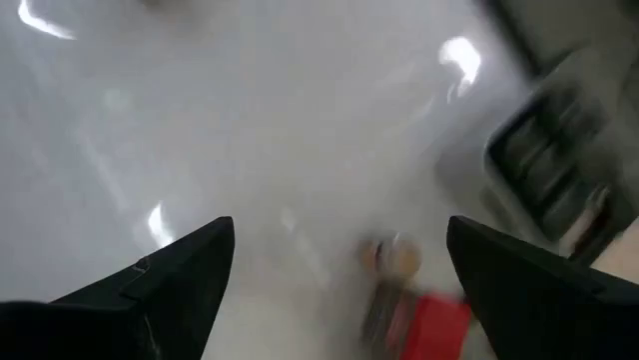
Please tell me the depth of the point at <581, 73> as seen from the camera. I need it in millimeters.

355 mm

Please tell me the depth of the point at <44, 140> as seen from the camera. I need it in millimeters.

268 mm

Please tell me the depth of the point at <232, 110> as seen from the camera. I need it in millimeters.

315 mm

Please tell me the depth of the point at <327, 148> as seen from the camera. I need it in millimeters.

340 mm

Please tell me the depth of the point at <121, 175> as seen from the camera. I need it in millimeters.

281 mm

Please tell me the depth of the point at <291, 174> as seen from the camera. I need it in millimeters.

326 mm

